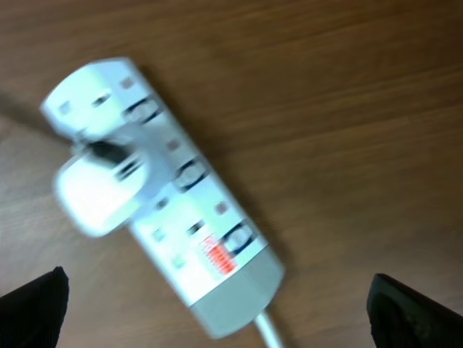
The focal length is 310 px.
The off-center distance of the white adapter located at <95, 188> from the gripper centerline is 7 cm left.
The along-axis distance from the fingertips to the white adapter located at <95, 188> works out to 9 cm.
